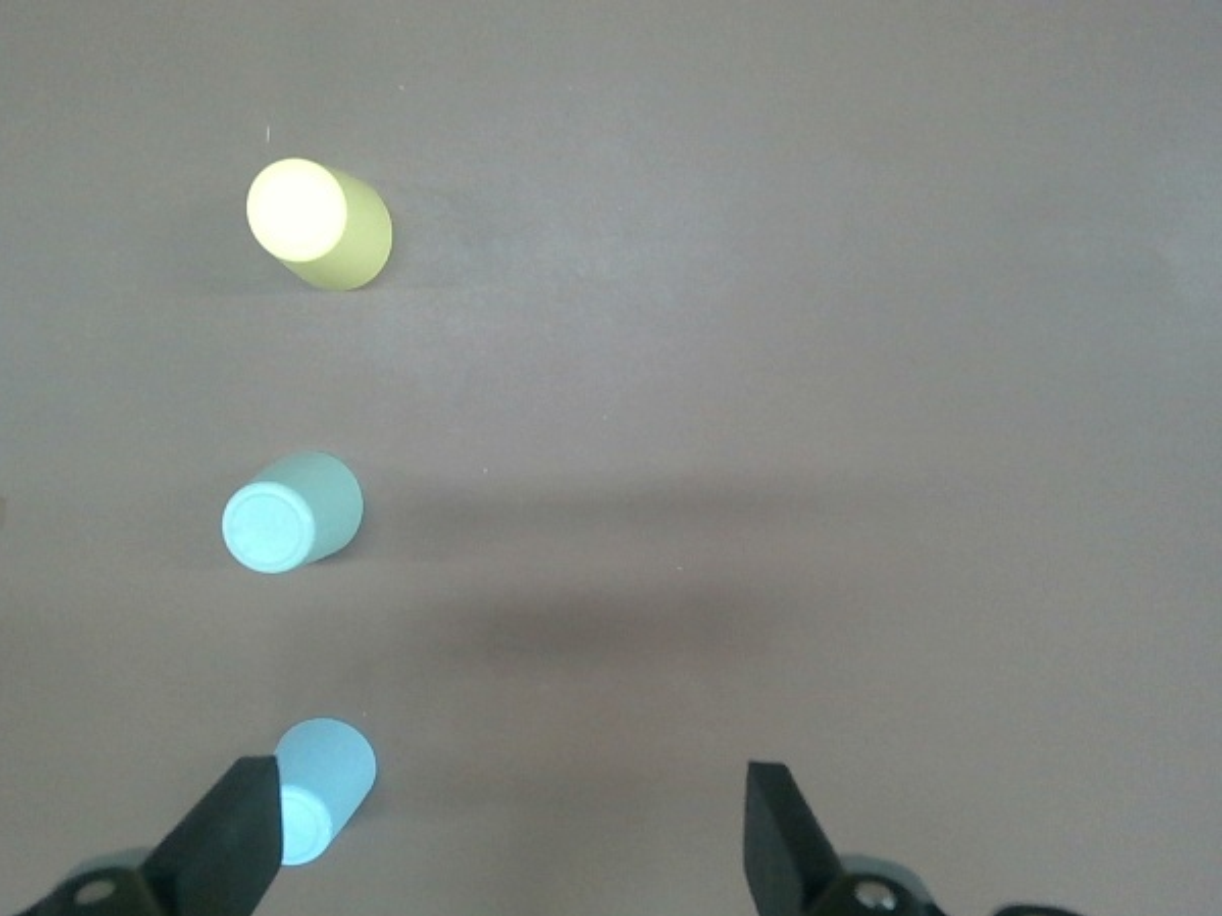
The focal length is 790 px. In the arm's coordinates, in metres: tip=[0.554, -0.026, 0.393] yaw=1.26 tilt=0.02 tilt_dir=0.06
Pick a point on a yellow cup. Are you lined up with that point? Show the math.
Yellow cup: at (317, 219)
Where the gripper would land: (549, 502)
Gap right in the picture ~ -0.127 m
Gap up in the picture ~ 0.176 m
Picture right, in the arm's axes = (cos(yaw), sin(yaw)) = (cos(1.26), sin(1.26)) = (0.306, 0.952)
Picture up, in the arm's axes = (-sin(yaw), cos(yaw)) = (-0.952, 0.306)
Move = gap right * picture right + gap up * picture up = -0.127 * (0.306, 0.952) + 0.176 * (-0.952, 0.306) = (-0.206, -0.067) m
Target = tip + move = (0.554, -0.026) + (-0.206, -0.067) = (0.348, -0.093) m
Distance to move = sqrt((-0.206)**2 + (-0.067)**2) = 0.217 m
Lined up (within 0.02 m)? 0.217 >= 0.02, so no
